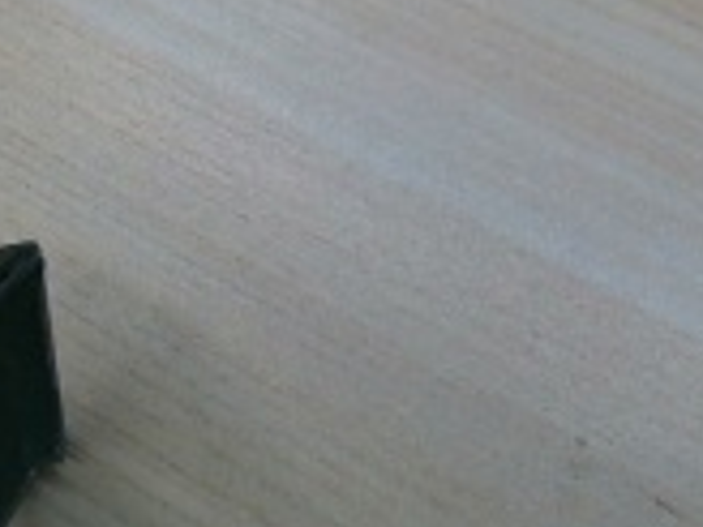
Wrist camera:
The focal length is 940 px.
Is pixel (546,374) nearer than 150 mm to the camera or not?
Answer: Yes.
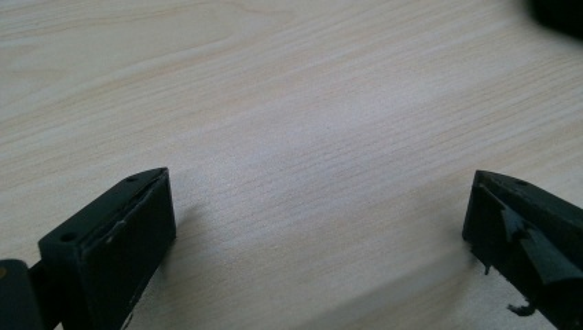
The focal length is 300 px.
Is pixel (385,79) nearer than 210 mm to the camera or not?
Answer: Yes.
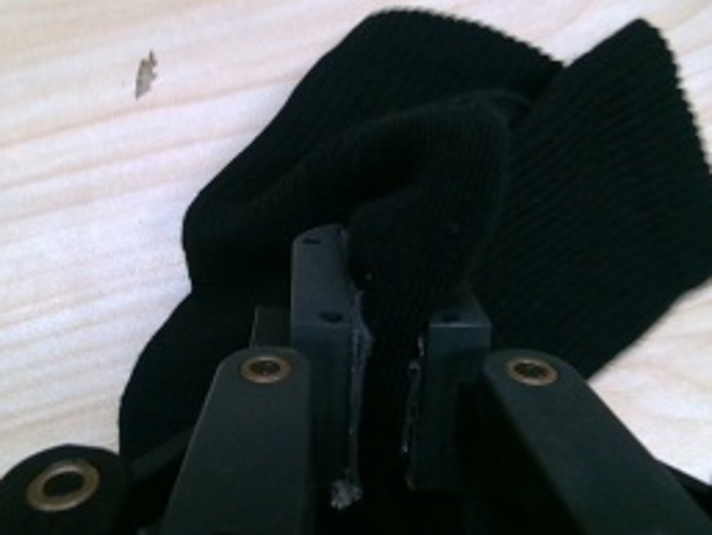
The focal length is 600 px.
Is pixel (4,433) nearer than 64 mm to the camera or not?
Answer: No.
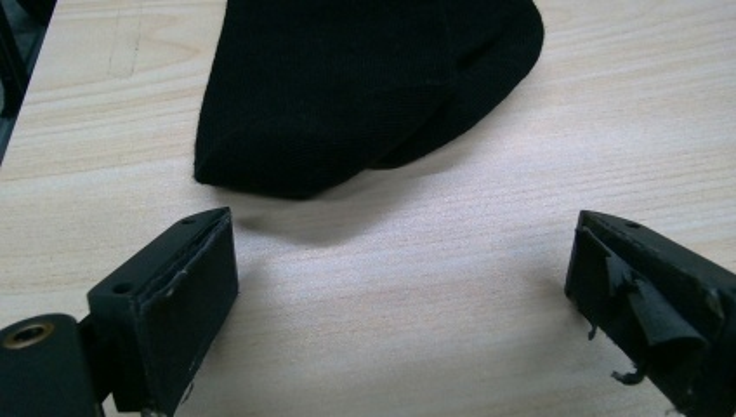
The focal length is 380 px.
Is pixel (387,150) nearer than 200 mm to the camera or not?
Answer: Yes.
